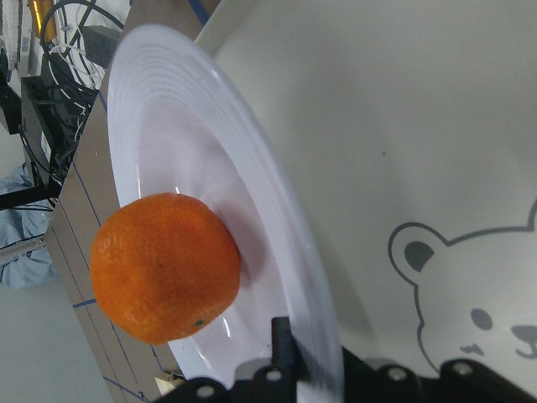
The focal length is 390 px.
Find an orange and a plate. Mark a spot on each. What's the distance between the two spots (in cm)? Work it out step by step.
Orange: at (164, 262), depth ≈ 16.5 cm
Plate: at (185, 134), depth ≈ 20.6 cm
Difference in the image plane ≈ 6.1 cm
Depth difference = 20.6 − 16.5 = 4.1 cm
Total distance = √(difference in the image plane² + depth difference²) = √(6.1² + 4.1²) = 7.3 cm
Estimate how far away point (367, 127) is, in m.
0.189
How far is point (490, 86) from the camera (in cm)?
14.4
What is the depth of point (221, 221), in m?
0.211
